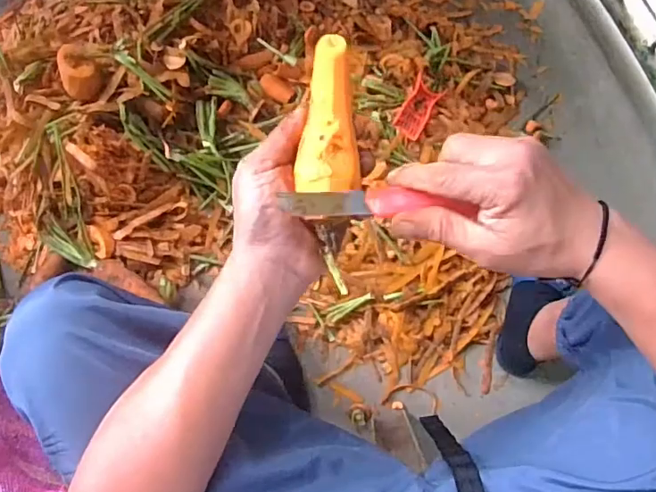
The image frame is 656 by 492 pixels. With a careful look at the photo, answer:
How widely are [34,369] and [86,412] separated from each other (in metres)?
0.051

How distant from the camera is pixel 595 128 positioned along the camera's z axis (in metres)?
0.846

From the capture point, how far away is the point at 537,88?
84.7 centimetres

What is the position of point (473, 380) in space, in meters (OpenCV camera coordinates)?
(0.228, 0.216, 0.833)

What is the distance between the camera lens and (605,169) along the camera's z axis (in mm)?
852

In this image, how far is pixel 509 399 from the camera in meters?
0.827

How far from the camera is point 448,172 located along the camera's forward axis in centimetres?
32.8

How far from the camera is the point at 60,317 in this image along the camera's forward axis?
0.369 meters

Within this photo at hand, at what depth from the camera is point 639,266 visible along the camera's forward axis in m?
0.316

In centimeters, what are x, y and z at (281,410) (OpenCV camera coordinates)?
(-4.2, 14.9, 48.1)

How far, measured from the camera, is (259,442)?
0.431 meters

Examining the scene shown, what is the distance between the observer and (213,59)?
30.77 inches

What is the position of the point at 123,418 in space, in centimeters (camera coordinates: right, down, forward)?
(-14.1, 12.2, 35.0)
